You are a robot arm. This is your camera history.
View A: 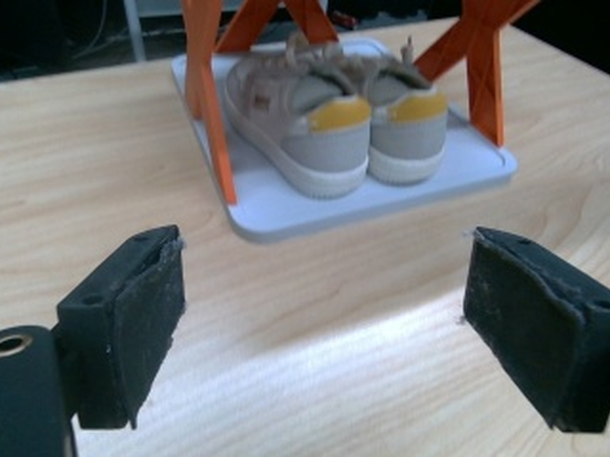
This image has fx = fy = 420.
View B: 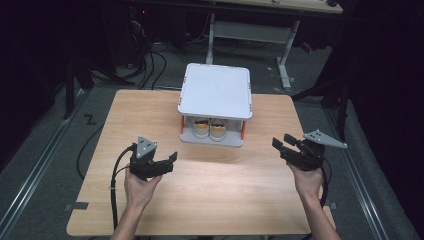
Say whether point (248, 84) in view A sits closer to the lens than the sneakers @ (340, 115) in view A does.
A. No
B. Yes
A
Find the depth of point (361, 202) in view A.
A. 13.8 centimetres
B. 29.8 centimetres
B
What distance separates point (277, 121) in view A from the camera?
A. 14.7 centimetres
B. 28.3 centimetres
B
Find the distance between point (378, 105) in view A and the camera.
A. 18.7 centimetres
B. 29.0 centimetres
B
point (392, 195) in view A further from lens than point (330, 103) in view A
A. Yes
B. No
A
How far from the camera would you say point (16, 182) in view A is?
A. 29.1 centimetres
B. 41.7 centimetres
A
